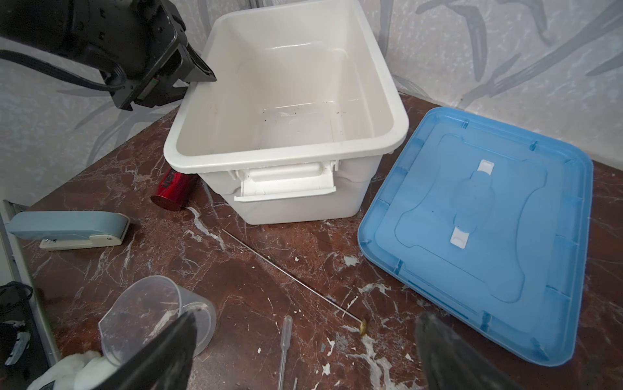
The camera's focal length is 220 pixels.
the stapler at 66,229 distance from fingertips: 42.8 cm
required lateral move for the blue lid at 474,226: Right
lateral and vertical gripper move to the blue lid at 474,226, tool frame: 24.9 cm to the right, then 9.0 cm down
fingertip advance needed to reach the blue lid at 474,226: 19.8 cm
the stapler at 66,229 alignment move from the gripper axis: 35.5 cm to the left, then 10.3 cm down
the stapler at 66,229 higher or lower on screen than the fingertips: Higher
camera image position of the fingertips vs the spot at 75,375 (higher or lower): Higher
